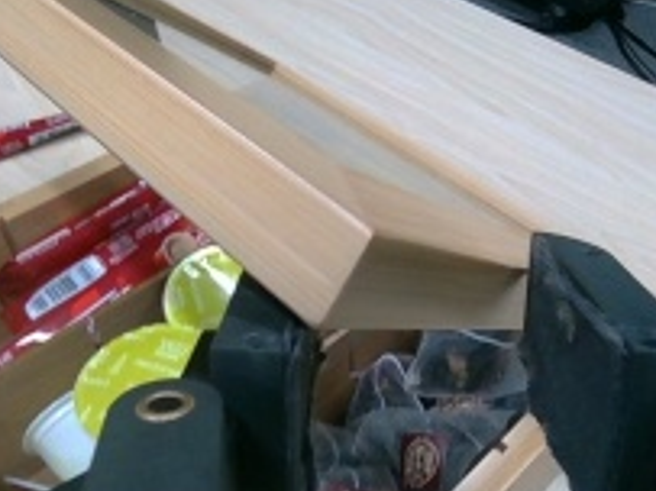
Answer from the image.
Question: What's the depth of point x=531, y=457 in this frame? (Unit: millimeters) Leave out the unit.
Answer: 225

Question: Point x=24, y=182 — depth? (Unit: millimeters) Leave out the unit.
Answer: 429

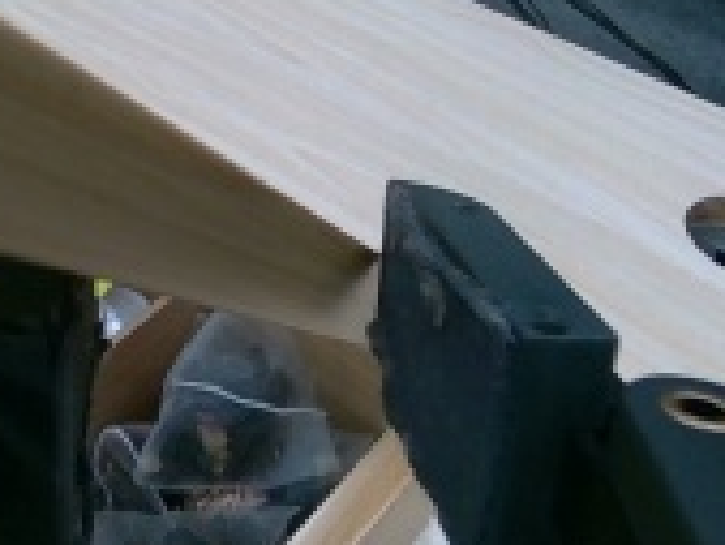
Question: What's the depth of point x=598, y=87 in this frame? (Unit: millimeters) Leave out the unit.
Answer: 493

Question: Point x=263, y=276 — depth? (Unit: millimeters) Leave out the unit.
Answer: 88

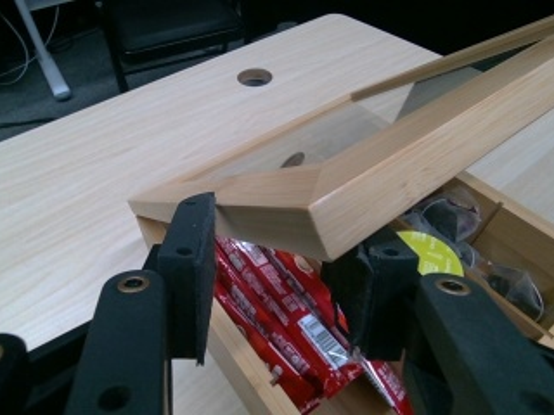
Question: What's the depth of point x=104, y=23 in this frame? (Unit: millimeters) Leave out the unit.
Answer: 1025

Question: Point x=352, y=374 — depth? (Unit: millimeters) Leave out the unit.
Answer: 215

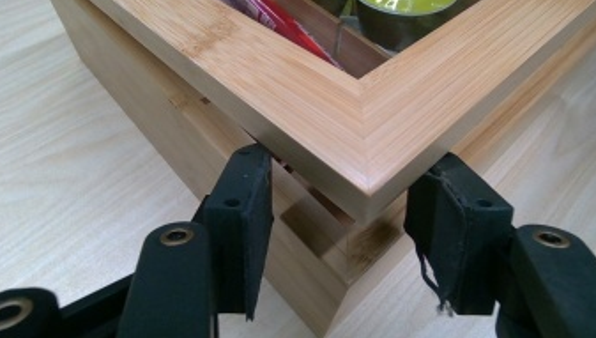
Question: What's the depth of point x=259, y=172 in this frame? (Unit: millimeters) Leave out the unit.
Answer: 83

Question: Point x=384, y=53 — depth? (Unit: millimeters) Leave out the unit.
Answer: 156

